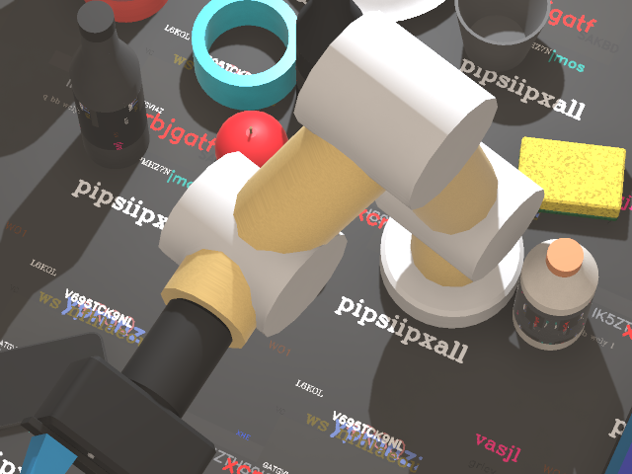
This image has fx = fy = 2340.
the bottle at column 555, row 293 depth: 1.94m
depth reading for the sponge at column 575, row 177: 2.07m
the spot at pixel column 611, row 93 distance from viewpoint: 2.13m
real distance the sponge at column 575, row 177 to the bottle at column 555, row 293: 0.17m
